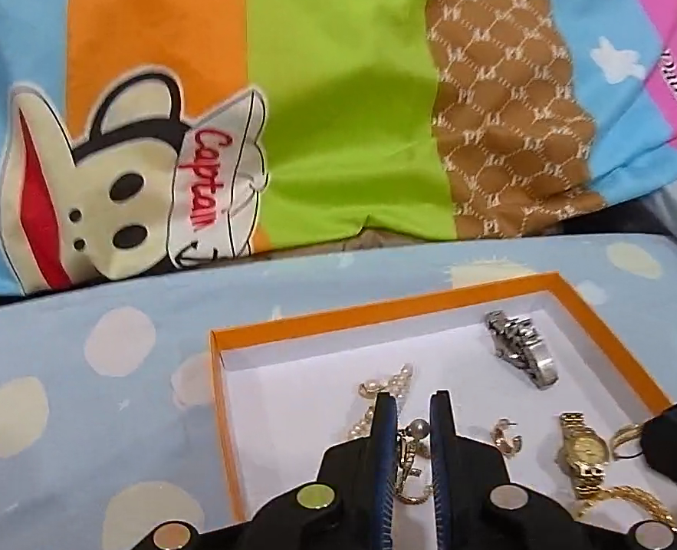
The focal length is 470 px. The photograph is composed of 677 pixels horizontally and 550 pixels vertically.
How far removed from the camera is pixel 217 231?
0.322m

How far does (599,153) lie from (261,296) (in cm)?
30.6

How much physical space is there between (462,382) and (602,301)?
0.428ft

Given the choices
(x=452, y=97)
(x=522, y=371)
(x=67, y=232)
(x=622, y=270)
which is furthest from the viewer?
(x=452, y=97)

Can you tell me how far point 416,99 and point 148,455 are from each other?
11.91 inches

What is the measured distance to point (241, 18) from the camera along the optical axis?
11.67 inches

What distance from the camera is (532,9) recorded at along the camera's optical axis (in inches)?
14.23

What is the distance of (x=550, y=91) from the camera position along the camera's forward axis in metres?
0.364

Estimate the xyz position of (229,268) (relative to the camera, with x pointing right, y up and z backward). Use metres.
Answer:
(-0.073, 0.004, -0.309)

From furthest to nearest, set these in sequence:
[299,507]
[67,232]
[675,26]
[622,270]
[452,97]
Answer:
[675,26] → [452,97] → [622,270] → [67,232] → [299,507]

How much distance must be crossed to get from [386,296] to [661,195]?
28.6 centimetres

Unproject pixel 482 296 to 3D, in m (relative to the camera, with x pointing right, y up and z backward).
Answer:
(0.082, -0.012, -0.262)

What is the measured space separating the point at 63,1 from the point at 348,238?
0.903 feet

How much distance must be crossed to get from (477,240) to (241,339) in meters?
0.209

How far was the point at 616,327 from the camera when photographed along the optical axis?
0.267 m

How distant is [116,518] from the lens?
0.575 feet

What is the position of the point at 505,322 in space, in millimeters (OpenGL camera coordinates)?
(96, -27, -259)

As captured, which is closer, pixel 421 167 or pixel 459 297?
pixel 459 297

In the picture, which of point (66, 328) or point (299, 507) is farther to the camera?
point (66, 328)

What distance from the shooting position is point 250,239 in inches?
12.70

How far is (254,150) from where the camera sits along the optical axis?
332 millimetres

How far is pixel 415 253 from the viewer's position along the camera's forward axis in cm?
32.7
